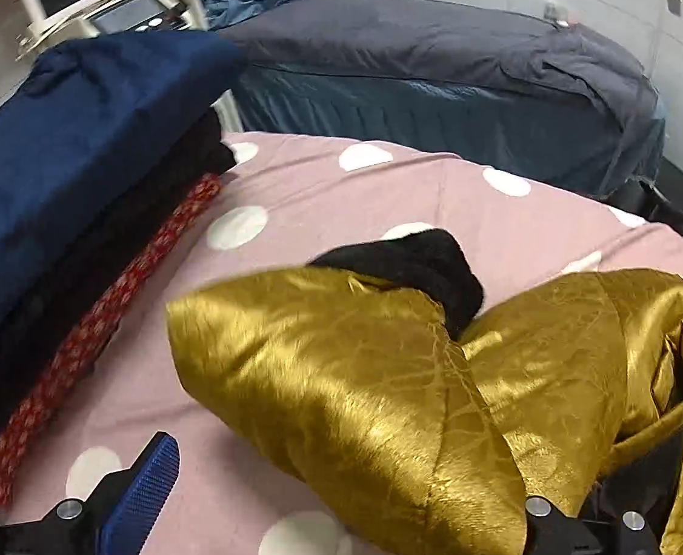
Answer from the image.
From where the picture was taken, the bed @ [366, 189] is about 41.2 cm away.
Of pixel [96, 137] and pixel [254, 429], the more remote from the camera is pixel [96, 137].
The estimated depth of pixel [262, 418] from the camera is 14.7 cm.
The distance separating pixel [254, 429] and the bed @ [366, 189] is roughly 31.7 cm.
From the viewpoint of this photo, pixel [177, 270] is 36.1 cm away.
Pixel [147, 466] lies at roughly 8.0 cm from the camera.
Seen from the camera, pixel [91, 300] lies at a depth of 26.9 cm.
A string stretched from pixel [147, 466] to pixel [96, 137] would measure 23.2 cm.
